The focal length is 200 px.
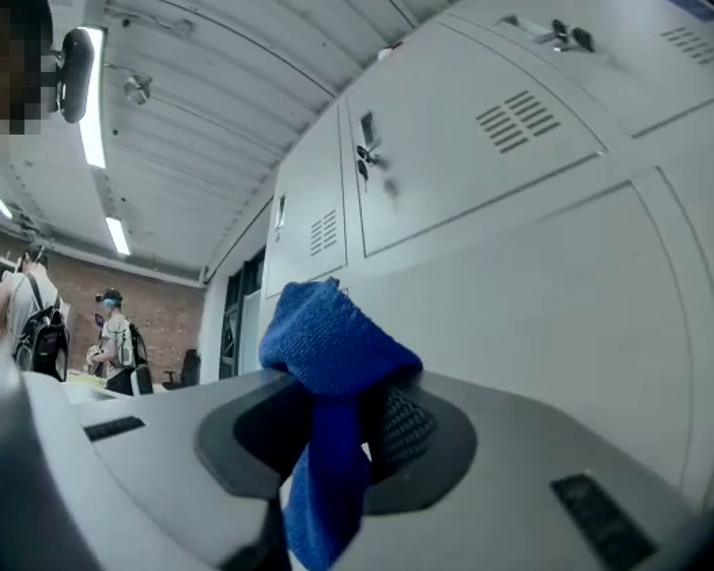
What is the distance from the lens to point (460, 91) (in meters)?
0.179

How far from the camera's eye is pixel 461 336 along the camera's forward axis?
159mm

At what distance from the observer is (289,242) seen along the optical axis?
1.340ft

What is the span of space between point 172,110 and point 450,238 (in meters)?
2.230

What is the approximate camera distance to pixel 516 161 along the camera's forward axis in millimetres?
140

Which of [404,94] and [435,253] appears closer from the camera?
[435,253]

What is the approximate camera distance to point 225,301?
11.877ft

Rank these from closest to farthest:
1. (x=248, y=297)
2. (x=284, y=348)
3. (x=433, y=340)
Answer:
(x=284, y=348)
(x=433, y=340)
(x=248, y=297)

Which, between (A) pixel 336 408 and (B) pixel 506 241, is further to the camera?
(B) pixel 506 241

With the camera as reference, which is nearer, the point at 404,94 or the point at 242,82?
the point at 404,94

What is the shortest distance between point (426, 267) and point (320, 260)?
0.175m

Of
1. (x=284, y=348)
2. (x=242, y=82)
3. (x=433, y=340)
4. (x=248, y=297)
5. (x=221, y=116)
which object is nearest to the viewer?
(x=284, y=348)

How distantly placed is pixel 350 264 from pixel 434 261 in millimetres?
114

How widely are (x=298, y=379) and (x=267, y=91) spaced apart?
188.8 cm

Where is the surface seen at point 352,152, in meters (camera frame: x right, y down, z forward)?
(-0.003, -0.226, 0.309)

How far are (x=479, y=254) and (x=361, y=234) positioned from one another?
14.7 cm

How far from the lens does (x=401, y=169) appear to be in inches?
9.07

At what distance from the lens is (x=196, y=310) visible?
382.0 cm

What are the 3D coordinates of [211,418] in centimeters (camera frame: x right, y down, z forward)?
(-4.4, 4.3, 5.0)

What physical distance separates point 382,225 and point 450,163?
102 mm

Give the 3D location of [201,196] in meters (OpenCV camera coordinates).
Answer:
(-1.916, -1.083, 1.986)

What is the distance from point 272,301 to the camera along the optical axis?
40.9 centimetres

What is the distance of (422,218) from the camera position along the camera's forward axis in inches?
7.97
